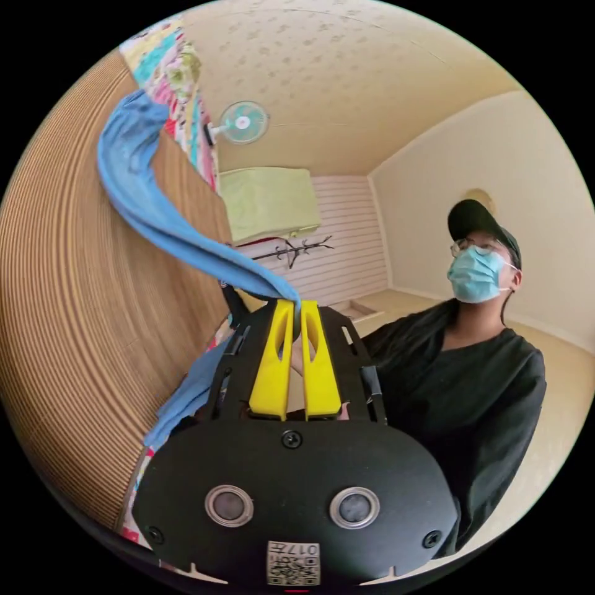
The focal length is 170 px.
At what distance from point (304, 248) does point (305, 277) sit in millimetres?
457

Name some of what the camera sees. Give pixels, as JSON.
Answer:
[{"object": "striped bamboo mat", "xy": [68, 297]}, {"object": "wall fan", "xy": [243, 121]}, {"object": "blue jeans", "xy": [161, 217]}, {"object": "patchwork quilt", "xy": [180, 80]}]

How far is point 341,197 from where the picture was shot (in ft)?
7.621

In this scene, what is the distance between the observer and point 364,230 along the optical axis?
256.8 cm

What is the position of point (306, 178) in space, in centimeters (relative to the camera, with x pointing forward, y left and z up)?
(194.7, -6.1, 165.0)

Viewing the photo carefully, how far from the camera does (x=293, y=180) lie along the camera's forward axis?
74.24 inches

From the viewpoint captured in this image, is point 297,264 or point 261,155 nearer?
point 261,155

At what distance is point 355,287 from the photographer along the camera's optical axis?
2.843m

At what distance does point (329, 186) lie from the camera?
2233 mm

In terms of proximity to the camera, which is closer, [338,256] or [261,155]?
[261,155]

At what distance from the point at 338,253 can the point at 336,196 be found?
87.8 centimetres

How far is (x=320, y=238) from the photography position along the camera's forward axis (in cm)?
246.3

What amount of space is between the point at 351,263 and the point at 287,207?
53.05 inches

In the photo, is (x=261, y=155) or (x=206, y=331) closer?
(x=206, y=331)

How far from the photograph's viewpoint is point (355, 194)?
2.352 metres

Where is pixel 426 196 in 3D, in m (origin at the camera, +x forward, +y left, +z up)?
(1.552, -1.531, 1.310)

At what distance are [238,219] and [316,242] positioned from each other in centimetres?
116.1

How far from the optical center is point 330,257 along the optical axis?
8.527 feet
